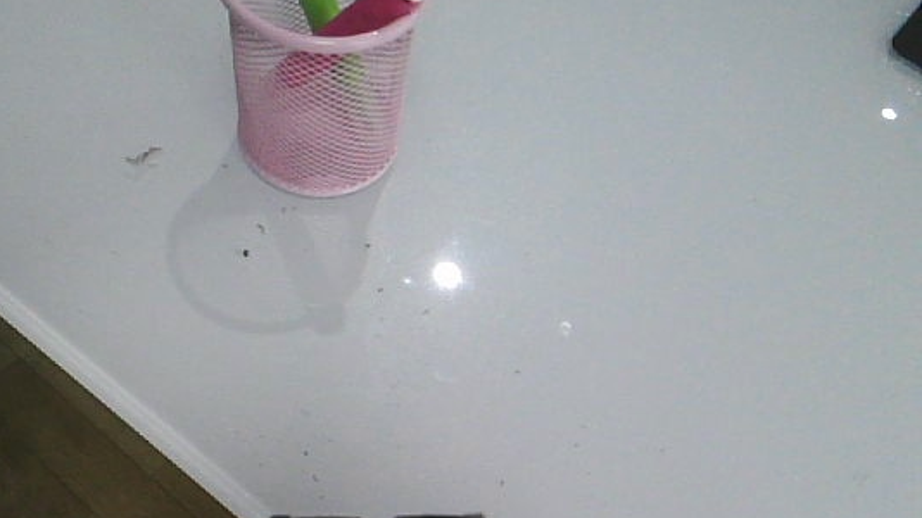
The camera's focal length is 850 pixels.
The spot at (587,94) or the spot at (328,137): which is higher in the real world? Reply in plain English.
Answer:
The spot at (328,137) is higher.
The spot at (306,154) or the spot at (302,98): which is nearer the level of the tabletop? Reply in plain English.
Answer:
It's the spot at (306,154).
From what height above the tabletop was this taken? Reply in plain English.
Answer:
It's 13.1 inches up.
